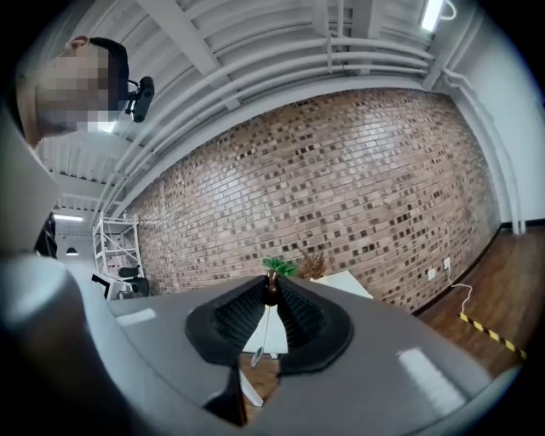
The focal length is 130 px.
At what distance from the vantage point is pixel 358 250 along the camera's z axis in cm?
83.7

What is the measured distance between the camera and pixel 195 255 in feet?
3.806

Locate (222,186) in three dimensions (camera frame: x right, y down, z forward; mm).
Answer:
(-482, -268, 1147)

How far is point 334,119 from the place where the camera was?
955 mm

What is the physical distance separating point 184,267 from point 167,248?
1.208 ft

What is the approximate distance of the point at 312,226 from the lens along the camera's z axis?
0.933 meters

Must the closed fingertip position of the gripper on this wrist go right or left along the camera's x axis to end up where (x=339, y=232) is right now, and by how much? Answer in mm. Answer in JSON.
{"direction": "right", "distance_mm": 489}

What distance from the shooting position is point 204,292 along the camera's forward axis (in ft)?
0.225

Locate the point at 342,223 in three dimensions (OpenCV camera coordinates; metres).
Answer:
(0.508, 0.066, 0.883)

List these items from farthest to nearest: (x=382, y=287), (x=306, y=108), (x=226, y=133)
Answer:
(x=226, y=133) > (x=306, y=108) > (x=382, y=287)

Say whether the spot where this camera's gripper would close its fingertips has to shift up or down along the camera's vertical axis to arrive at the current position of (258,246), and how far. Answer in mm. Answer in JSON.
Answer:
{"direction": "down", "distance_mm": 206}

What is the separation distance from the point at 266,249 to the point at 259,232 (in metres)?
0.147

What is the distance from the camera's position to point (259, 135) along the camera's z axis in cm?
111.0

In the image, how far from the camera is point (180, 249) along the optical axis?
3.990 ft

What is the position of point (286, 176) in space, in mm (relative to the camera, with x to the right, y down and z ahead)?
(102, -307, 1013)

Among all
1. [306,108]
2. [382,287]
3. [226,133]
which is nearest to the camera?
[382,287]

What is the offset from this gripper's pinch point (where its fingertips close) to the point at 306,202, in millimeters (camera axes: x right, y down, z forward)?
(259, -147, 852)

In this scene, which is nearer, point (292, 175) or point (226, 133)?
point (292, 175)

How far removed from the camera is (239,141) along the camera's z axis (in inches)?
45.49

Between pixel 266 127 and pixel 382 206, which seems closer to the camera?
pixel 382 206

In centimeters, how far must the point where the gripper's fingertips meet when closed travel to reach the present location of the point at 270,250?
91.6

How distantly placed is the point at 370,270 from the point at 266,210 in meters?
0.941

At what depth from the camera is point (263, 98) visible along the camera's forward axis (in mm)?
1145

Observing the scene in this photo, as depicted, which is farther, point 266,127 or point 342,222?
point 266,127

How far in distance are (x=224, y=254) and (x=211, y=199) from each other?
529 mm

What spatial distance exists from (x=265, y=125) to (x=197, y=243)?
134.6 cm

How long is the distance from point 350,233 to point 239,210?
903 millimetres
